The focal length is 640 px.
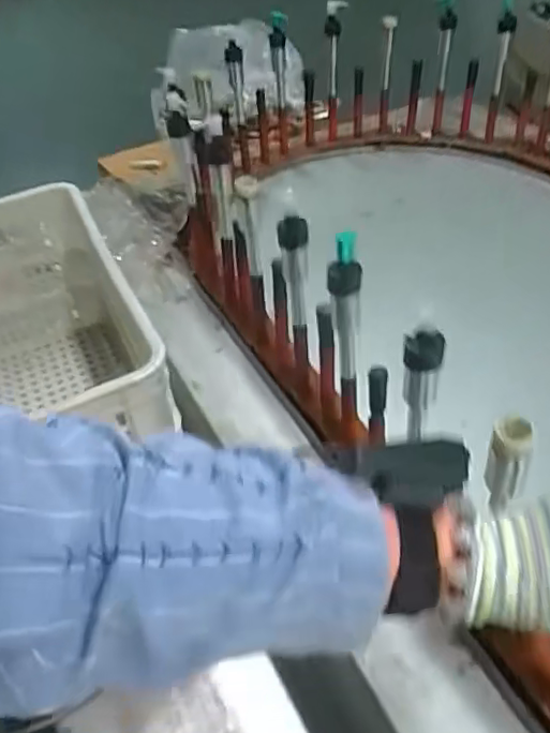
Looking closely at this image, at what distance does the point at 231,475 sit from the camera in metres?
0.340

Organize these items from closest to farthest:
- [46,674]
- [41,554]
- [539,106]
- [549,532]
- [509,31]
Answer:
[41,554] < [46,674] < [549,532] < [509,31] < [539,106]

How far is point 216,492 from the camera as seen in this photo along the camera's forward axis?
334 mm

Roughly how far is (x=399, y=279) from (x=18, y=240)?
672 mm

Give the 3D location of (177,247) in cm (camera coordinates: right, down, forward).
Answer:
(-15.9, -19.5, 104.4)

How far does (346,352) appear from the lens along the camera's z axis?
0.612 meters

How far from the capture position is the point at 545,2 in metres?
2.433

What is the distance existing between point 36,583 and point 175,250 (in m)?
0.824

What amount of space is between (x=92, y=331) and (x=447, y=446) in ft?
3.039

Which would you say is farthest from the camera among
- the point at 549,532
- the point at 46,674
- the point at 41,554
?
the point at 549,532

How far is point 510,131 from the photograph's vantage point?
46.86 inches

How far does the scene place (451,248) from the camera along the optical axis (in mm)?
1112

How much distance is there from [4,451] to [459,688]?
1.413 feet

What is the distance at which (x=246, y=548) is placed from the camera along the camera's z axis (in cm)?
31.9

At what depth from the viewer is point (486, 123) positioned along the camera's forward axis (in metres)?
1.198

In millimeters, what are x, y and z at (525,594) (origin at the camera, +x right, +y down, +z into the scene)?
(133, 120, 343)

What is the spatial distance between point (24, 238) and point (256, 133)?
55.9 cm

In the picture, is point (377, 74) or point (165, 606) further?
point (377, 74)

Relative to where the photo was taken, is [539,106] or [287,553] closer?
[287,553]

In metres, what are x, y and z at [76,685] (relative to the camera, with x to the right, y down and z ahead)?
(-0.095, 0.152, 0.308)

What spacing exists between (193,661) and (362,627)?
0.092m

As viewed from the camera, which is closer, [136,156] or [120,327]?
[120,327]

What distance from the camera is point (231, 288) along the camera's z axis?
974mm
